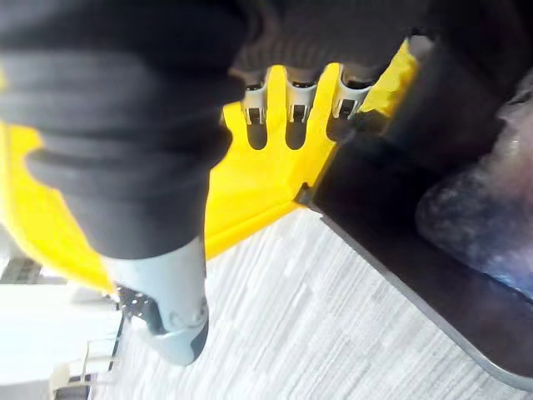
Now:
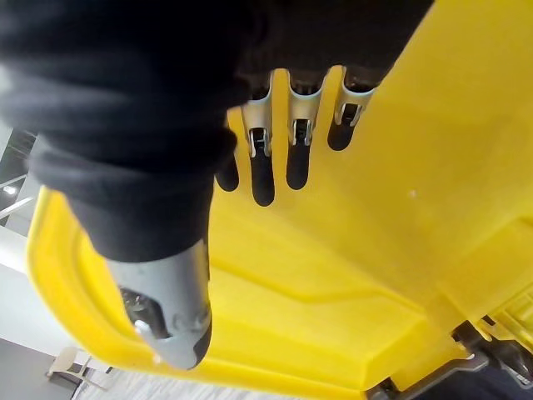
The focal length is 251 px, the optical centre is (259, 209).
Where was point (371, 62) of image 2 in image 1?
on the gripper
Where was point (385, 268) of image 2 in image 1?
hidden
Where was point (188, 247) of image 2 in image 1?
on the gripper
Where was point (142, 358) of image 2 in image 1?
hidden
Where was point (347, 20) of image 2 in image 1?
on the gripper
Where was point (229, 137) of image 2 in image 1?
on the gripper
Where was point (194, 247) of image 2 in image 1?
on the gripper
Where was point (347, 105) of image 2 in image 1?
on the gripper
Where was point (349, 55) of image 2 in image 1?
on the gripper
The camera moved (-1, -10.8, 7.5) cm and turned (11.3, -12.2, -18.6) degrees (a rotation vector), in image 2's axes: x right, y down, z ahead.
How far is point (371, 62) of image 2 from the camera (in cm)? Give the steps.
Same point in image 1: it moves with the camera, so can't triangulate
Depth by eye ≈ 6.7 cm
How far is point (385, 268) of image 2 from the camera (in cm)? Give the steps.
Same point in image 1: hidden, so can't triangulate
Depth by eye ≈ 21.4 cm
